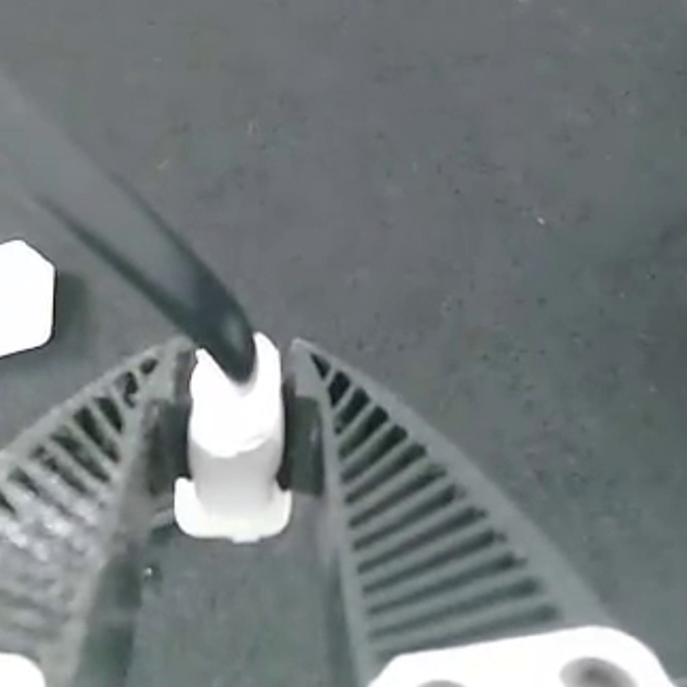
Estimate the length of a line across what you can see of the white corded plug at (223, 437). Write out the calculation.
Physical size ~ 1.2 cm
Opposite edges: (188, 437), (286, 437)
Apparent size = 286 - 188 = 98 px
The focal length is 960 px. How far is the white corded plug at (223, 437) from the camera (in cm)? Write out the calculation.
Distance from the camera = focal length * physical size / apparent size = 960 * 1.2 / 98 = 11.8 cm
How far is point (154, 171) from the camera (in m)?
0.317
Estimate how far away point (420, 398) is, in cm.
25.6
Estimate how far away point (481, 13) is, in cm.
31.4
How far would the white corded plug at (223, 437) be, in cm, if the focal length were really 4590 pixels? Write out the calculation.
Distance from the camera = focal length * physical size / apparent size = 4590 * 1.2 / 98 = 56.2 cm
